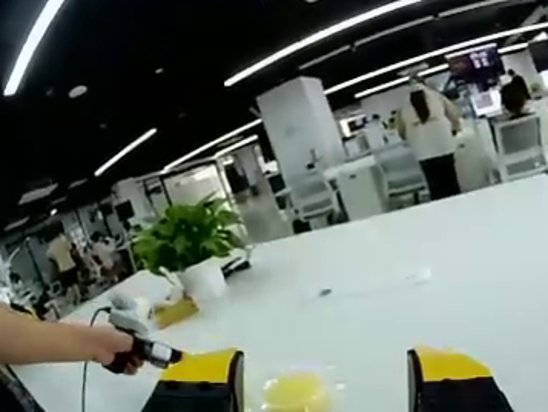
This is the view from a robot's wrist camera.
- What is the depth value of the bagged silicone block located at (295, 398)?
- approx. 37 cm
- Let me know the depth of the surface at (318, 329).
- approx. 59 cm
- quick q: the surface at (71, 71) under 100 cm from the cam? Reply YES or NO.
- NO
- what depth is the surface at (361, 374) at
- approx. 42 cm
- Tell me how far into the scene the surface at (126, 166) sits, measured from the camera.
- approx. 561 cm
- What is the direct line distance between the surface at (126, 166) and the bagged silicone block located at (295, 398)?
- approx. 602 cm
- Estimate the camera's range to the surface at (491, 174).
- approx. 255 cm
